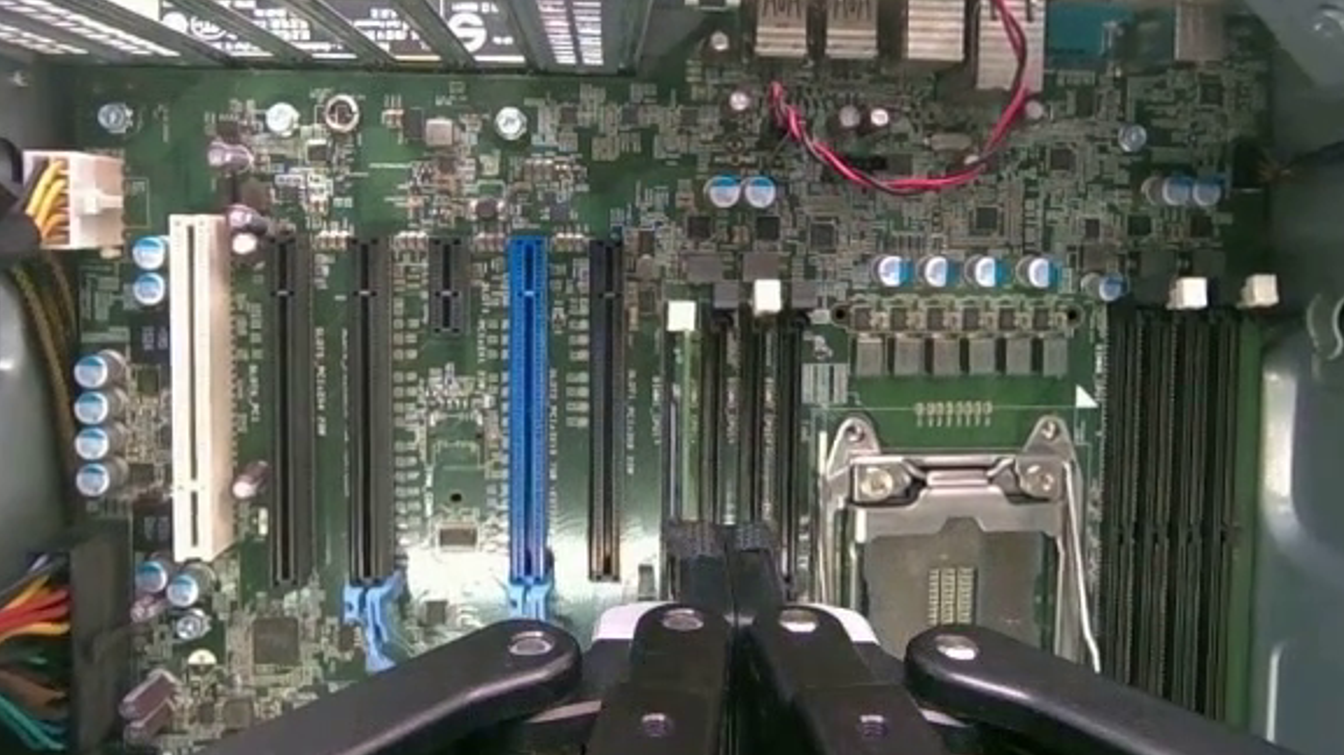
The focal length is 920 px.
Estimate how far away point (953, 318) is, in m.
0.253
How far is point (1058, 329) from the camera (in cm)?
25.6
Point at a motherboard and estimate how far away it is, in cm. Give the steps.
Position in the image: (501, 325)
Endpoints: (91, 416), (1109, 325)
Span in the image = √((1109 - 91)² + (416 - 325)²) = 1022 px
Actual span ≈ 27.1 cm
Depth = focal length × actual span / span in the image = 920 × 27.1 / 1022 = 24.4 cm
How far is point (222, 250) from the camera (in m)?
0.232
